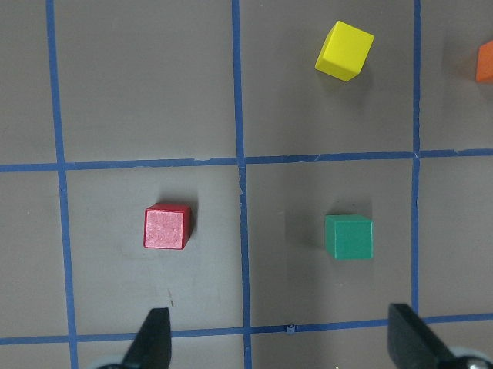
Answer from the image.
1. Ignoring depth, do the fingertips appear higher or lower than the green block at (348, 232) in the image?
lower
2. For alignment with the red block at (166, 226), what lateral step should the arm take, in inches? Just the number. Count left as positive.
4.5
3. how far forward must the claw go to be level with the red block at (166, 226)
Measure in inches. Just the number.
11.0
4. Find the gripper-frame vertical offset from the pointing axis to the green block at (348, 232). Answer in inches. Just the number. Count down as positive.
1.3
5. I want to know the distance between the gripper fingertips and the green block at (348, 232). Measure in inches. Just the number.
12.1
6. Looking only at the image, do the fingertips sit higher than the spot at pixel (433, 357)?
yes
